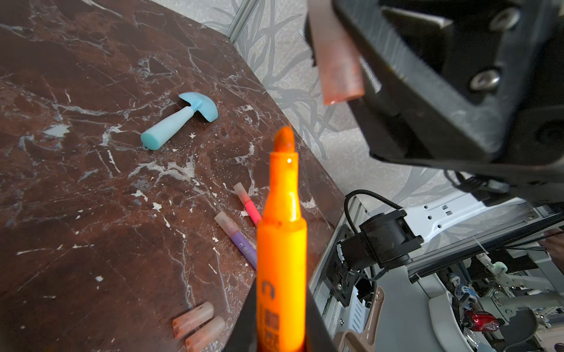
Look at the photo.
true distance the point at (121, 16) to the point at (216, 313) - 52.5 centimetres
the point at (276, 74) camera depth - 74.7 centimetres
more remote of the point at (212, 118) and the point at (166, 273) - the point at (212, 118)
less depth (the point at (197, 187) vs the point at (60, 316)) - the point at (60, 316)
